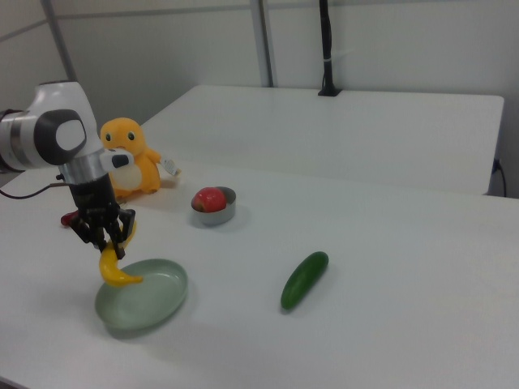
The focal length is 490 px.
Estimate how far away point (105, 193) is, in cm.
93.0
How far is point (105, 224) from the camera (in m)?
0.96
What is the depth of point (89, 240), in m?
0.98
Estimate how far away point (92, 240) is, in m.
0.99
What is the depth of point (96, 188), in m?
0.92
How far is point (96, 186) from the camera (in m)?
0.92
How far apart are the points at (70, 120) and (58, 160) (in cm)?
6.9
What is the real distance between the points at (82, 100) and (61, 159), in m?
0.13
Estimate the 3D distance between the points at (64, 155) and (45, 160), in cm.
3.0
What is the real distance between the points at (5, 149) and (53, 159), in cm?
7.6
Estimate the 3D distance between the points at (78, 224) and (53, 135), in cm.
24.7
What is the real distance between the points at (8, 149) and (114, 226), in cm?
26.3
